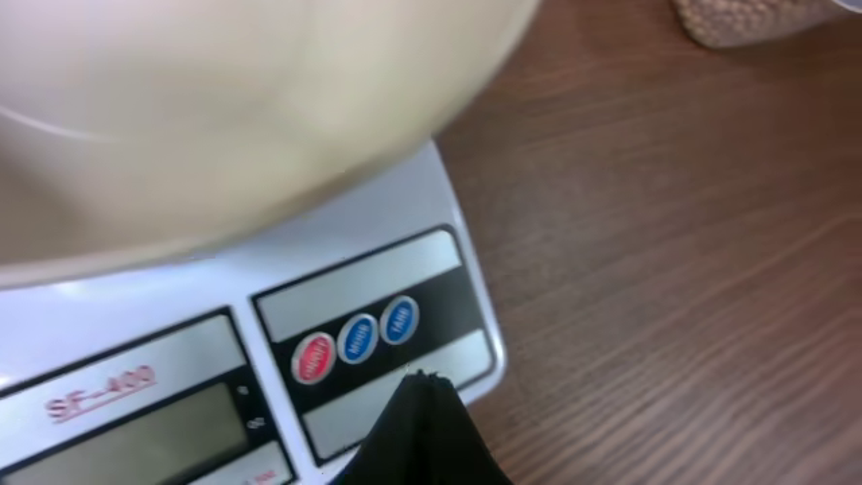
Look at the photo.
Can you tell me if the red button is narrow enough for a gripper that opens to 0.029 m? True or false?

True.

Does the scale at 205,369 need to be pushed right or left to be horizontally centred in the photo?

right

